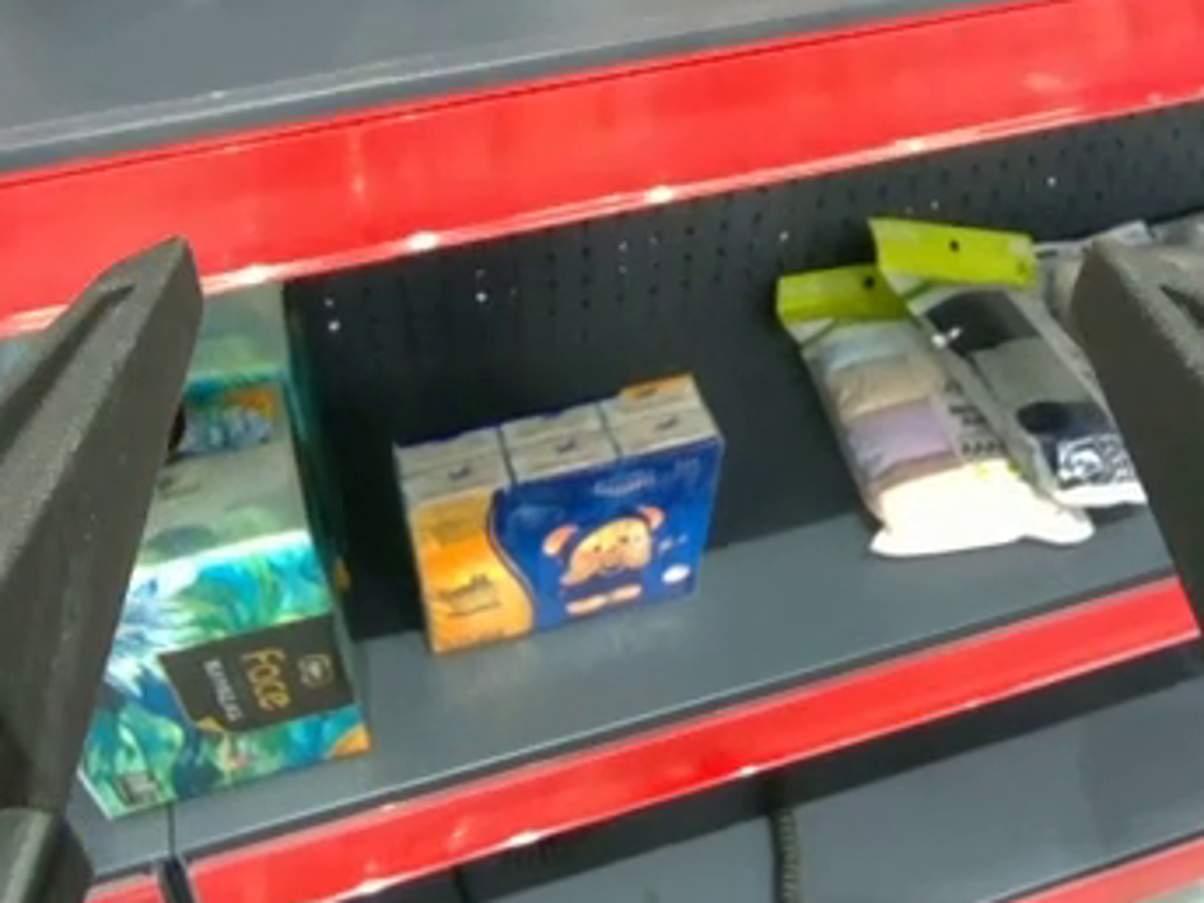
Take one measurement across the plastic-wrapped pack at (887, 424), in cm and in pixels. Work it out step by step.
Real size ≈ 22.3 cm
Edge pixels: (777, 294), (990, 545)
Size in pixels = √((990 − 777)² + (545 − 294)²) = 329 px
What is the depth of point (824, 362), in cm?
76.6
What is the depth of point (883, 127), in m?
0.339
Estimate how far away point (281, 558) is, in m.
0.464
